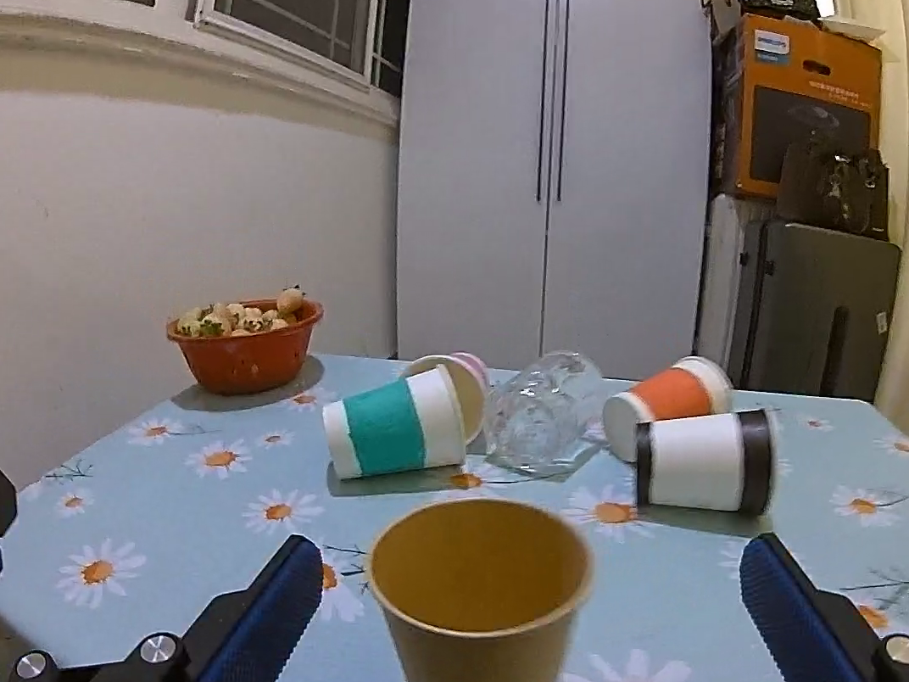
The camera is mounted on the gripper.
Operator: Ignore everything else; how wide is the teal-banded cup at (409, 422) in cm? A rough figure will do.
Robot: 6
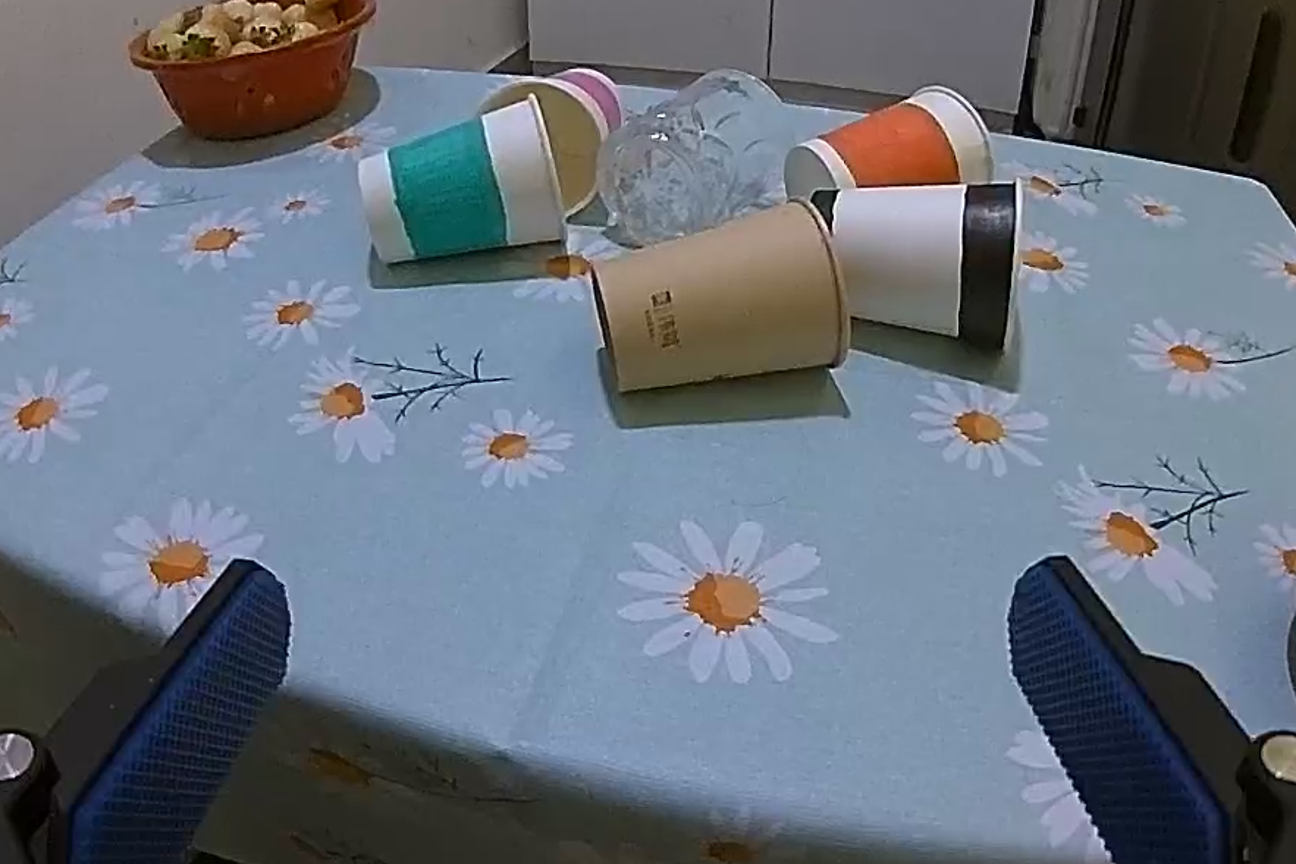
Operator: Ignore everything else; how wide is the tan paper cup at (738, 298) in cm? A rough figure will do.
Robot: 5
